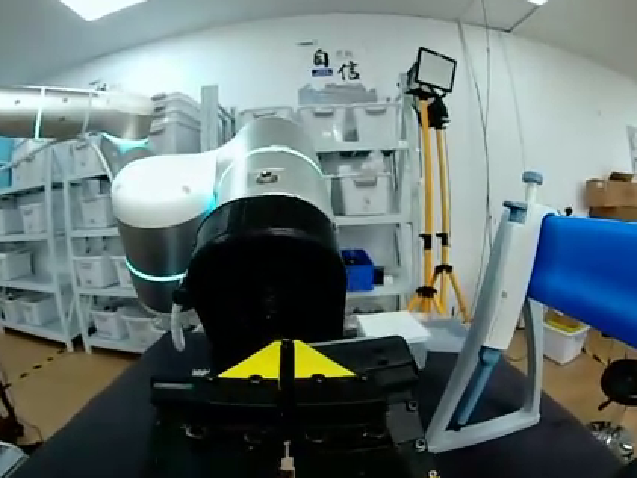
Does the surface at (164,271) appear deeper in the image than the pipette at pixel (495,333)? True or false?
true
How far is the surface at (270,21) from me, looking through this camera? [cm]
roughly 216.4 cm
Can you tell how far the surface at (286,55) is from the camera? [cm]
roughly 219.8 cm
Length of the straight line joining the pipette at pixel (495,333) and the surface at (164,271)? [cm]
roughly 29.7 cm
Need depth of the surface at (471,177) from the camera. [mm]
roughly 2314 mm
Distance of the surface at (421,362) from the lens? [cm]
roughly 49.3 cm
